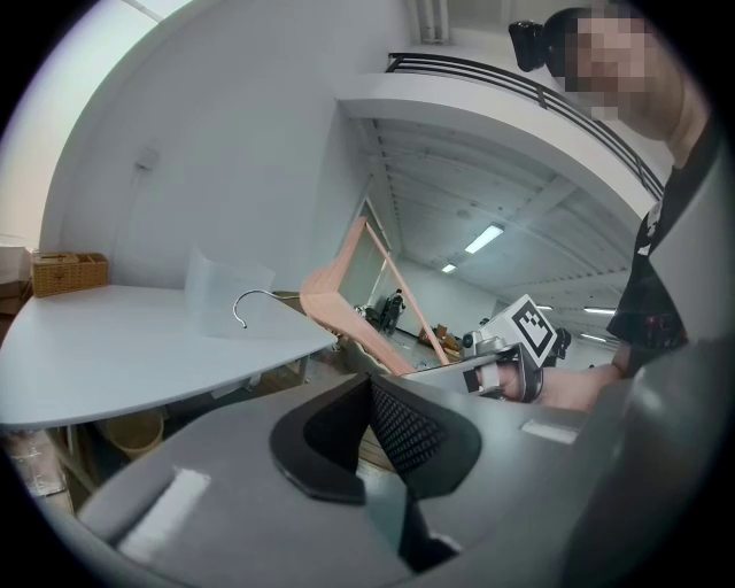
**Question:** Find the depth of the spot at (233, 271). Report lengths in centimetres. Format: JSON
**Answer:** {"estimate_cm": 43.3}

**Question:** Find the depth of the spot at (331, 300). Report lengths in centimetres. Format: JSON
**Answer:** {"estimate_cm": 20.0}

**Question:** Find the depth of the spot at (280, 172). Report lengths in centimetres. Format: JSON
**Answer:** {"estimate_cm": 94.3}

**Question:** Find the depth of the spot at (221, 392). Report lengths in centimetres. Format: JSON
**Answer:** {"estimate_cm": 86.0}

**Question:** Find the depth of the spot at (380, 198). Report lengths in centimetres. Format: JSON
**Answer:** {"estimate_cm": 265.2}

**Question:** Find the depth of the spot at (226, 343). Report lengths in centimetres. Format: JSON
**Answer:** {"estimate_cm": 44.5}

